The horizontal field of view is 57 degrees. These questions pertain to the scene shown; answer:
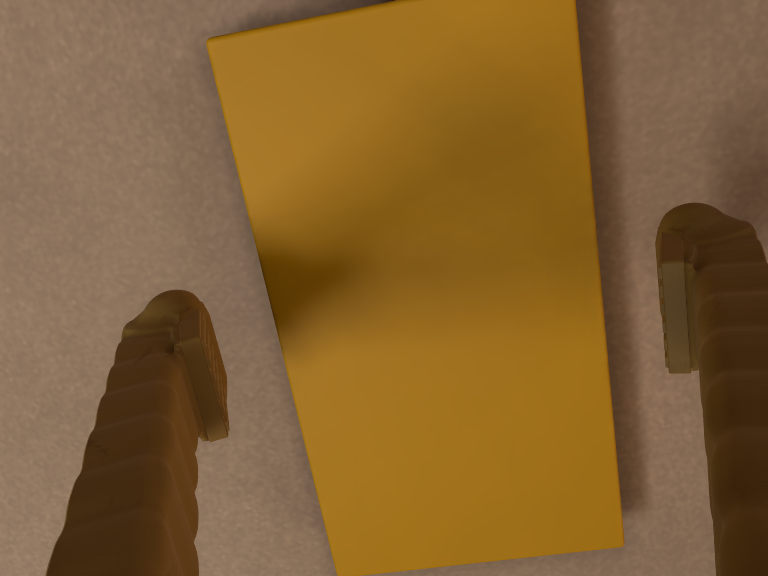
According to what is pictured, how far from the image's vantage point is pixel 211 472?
1.029 feet

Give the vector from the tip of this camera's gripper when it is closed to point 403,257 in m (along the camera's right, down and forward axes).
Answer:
(-0.008, -0.017, 0.021)

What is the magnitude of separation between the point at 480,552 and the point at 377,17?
0.210 metres

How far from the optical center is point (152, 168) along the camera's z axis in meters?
0.271

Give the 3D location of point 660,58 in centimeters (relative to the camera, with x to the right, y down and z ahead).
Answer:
(9.6, -8.0, 24.8)

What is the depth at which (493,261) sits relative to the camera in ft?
0.828

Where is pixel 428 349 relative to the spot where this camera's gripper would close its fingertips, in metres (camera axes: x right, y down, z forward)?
(0.001, 0.017, 0.032)

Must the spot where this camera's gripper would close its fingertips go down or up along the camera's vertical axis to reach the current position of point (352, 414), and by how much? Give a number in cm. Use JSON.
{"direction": "down", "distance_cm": 4.3}

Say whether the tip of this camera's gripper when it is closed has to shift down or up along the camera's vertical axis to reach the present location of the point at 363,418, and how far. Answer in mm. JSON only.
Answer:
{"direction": "down", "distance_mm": 45}

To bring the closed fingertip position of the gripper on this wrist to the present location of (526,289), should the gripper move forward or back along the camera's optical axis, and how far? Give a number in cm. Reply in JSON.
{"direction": "forward", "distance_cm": 2.2}

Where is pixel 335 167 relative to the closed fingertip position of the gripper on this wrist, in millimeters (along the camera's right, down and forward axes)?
(-32, -47, 12)

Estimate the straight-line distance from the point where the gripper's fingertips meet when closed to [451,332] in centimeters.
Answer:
3.2

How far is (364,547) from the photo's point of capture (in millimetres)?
295

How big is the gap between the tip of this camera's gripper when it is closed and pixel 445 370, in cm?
4.3

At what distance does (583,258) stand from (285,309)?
0.109 metres

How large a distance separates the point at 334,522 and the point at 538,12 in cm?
20.7

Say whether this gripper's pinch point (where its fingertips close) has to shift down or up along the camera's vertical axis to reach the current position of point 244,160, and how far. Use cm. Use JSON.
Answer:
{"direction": "up", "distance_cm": 5.0}

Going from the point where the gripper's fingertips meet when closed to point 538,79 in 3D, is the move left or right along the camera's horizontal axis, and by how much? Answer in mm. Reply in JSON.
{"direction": "right", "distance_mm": 35}

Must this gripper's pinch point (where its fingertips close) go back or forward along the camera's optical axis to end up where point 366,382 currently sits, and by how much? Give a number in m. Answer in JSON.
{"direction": "forward", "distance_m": 0.037}

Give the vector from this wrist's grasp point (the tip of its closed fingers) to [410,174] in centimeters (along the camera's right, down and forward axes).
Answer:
(-0.6, -4.5, 1.1)
